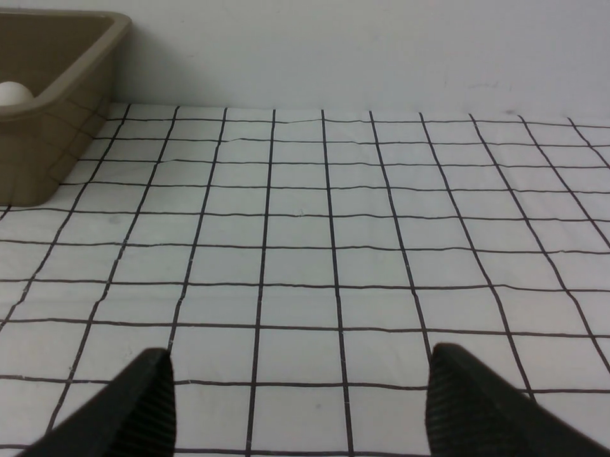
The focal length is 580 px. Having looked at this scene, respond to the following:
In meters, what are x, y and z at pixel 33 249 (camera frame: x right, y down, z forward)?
(-0.184, 0.014, 0.386)

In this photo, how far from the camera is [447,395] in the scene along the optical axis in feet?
0.35

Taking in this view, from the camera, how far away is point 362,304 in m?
0.35

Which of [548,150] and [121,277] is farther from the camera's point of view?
[548,150]

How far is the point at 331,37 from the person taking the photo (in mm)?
545

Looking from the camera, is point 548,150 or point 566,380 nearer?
point 566,380

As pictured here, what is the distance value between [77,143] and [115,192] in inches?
2.51

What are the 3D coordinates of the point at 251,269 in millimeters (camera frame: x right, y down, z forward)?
(-35, 27, 375)

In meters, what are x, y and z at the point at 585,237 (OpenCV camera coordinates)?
(0.197, 0.006, 0.415)

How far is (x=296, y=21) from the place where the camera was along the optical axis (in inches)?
21.17

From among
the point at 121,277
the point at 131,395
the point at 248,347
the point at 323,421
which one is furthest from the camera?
the point at 121,277

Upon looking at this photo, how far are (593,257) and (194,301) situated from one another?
0.871ft

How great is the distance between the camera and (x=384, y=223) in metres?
0.42

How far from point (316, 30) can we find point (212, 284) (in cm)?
29.3

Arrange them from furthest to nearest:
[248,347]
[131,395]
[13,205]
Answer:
[13,205] → [248,347] → [131,395]

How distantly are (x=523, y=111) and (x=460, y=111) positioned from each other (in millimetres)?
61

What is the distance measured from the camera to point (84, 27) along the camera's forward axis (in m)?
0.52

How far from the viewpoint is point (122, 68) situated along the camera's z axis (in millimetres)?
567

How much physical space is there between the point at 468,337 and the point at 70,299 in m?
0.24

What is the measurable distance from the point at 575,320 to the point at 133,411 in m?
0.32

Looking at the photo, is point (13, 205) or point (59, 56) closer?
point (13, 205)

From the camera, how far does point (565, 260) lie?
39.2cm

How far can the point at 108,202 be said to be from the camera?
43.7 centimetres
